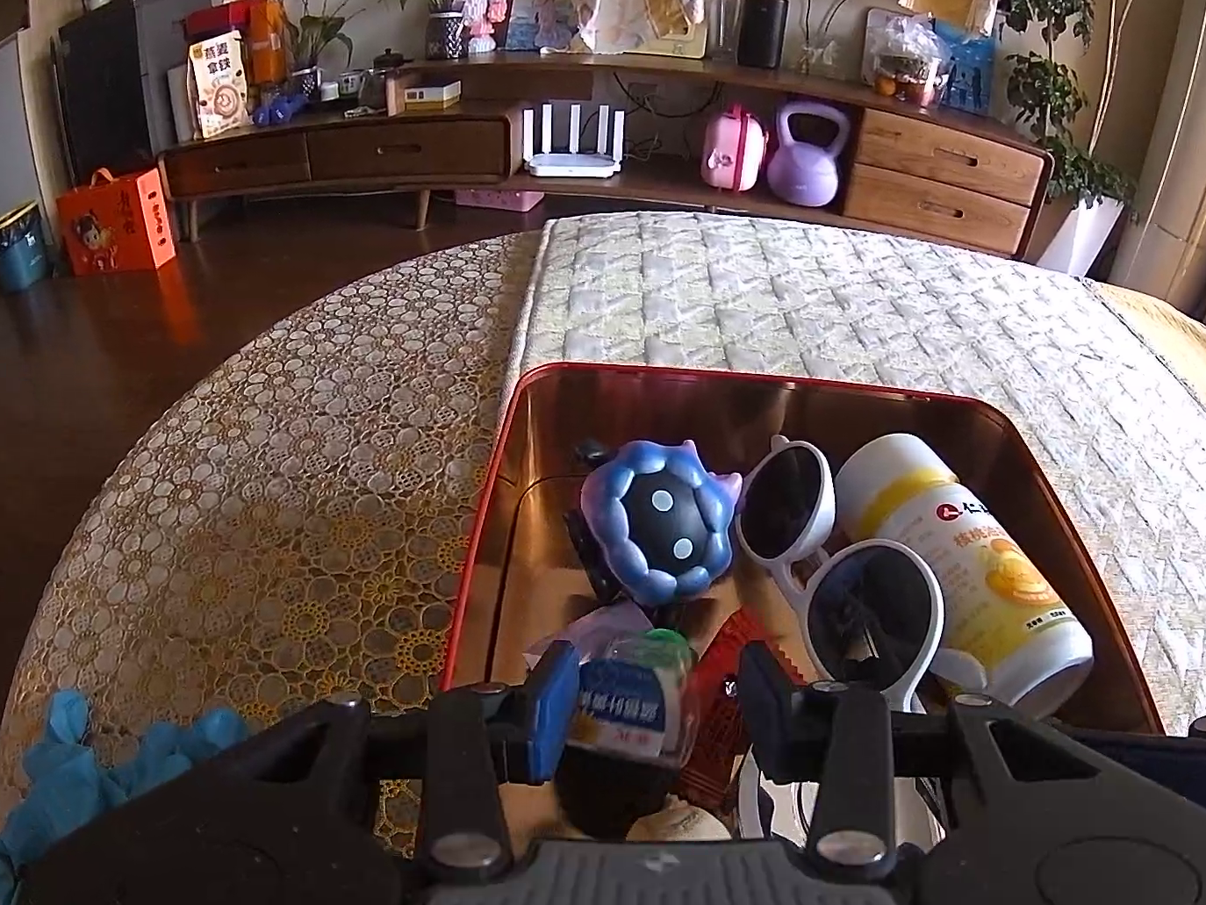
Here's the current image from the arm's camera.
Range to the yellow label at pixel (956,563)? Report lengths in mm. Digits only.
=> 177
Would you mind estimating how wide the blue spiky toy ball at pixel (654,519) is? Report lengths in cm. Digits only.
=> 4.3
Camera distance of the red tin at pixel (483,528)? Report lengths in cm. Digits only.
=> 16.2
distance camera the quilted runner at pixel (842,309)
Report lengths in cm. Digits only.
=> 40.2
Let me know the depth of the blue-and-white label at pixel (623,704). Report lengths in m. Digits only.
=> 0.139
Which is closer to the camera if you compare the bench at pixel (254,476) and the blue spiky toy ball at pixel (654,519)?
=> blue spiky toy ball
